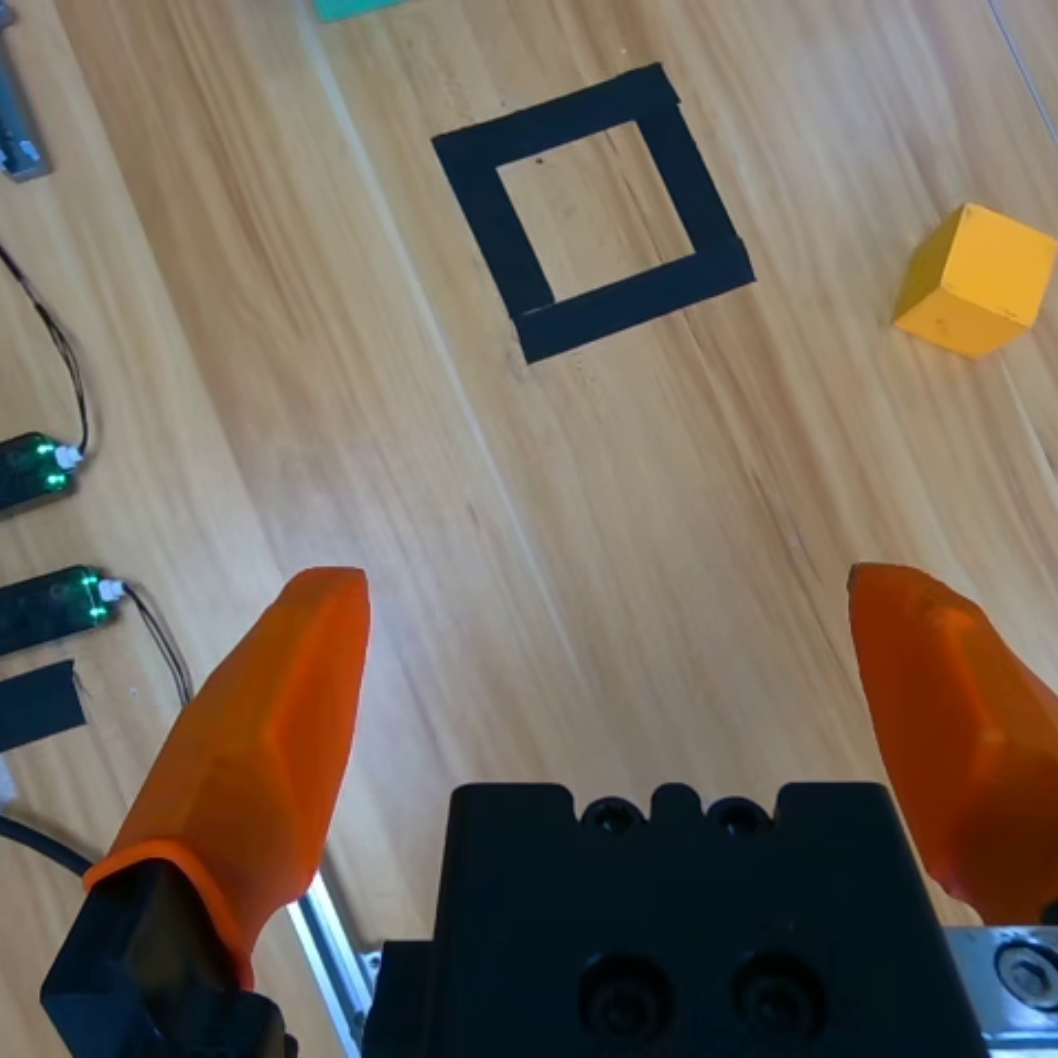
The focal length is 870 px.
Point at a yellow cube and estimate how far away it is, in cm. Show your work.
Position in the image: (977, 281)
Edge pixels: (950, 349), (1002, 216)
Apparent span = sqrt((1002 - 950)^2 + (349 - 216)^2) = 143 px
Physical span ≈ 5.3 cm
Distance = focal length * physical span / apparent span = 870 * 5.3 / 143 = 32.2 cm
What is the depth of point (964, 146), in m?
0.373
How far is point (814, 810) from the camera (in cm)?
8.0
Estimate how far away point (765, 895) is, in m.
0.072
